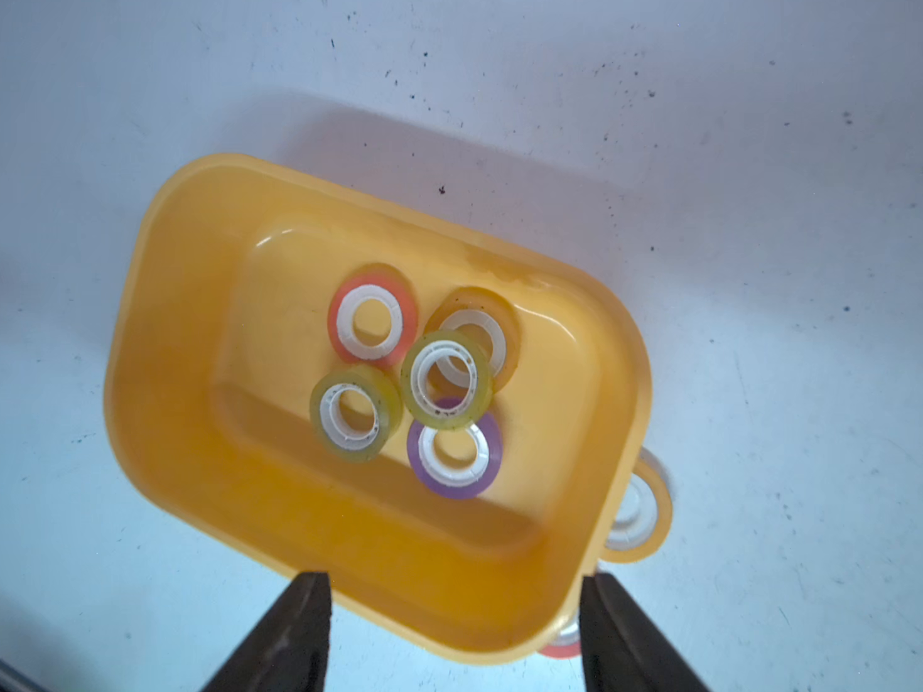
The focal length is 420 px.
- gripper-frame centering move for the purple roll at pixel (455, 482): 9mm left and 75mm down
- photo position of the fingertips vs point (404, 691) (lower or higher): higher
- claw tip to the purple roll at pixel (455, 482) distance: 141mm
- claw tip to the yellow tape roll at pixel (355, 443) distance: 154mm
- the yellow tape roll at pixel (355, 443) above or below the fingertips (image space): above
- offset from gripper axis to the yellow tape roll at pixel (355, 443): 65mm left and 57mm down
